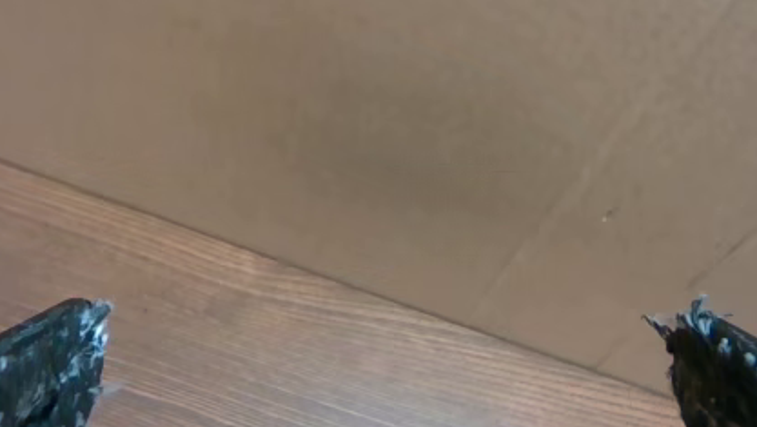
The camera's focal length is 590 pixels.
> What is the lateral distance, with direction, from the gripper tips to the plain brown board at [480, 48] in centimetres? A rough figure will do. Just the number. Count left as positive.
-6
> Along the tool's pointing axis, how far past the tip is the plain brown board at [480, 48] in centimetres? A rough figure will do. Just the number.
30
